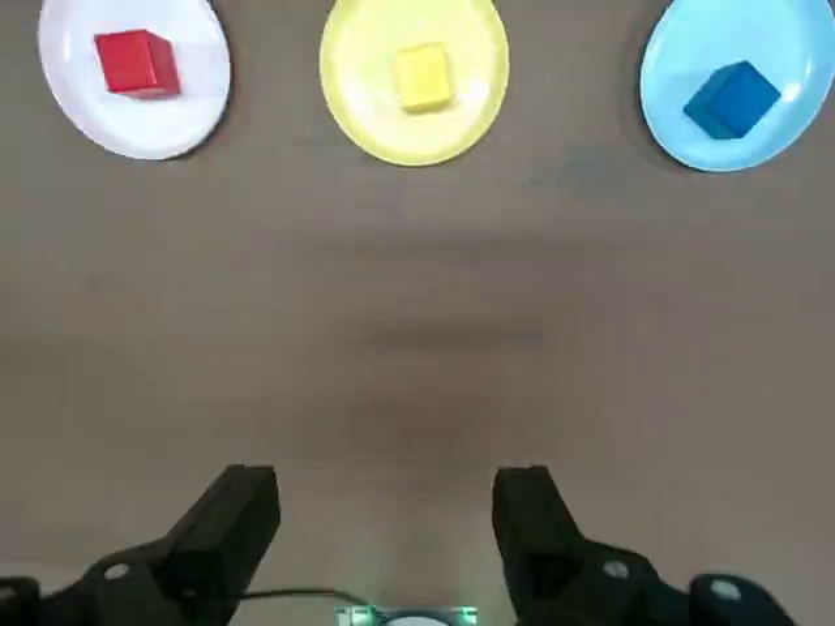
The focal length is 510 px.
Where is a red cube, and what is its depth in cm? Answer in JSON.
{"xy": [137, 63], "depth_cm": 46.6}
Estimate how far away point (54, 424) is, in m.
0.623
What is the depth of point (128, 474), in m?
0.641
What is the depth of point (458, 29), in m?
0.491
